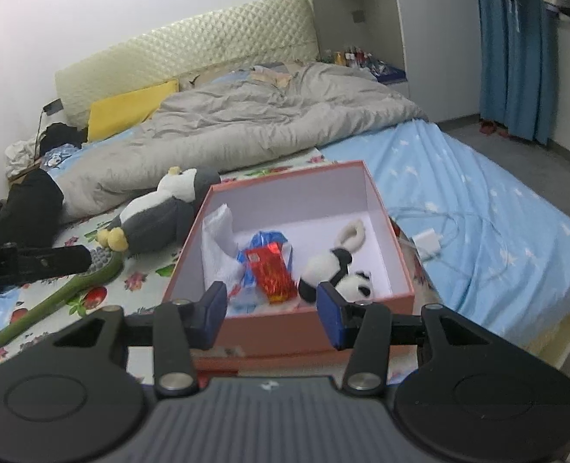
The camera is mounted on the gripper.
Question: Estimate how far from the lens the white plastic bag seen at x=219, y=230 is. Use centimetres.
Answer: 55.9

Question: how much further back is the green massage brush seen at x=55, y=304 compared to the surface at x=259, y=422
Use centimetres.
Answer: 51.9

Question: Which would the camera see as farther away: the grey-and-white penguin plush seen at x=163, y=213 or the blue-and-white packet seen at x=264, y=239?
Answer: grey-and-white penguin plush

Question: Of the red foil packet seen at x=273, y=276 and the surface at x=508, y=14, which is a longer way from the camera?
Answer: surface at x=508, y=14

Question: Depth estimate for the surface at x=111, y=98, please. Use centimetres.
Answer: 173.4

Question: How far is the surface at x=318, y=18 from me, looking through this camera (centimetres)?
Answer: 181.0

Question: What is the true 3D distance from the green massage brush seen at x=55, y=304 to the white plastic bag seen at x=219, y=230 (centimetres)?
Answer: 42.9

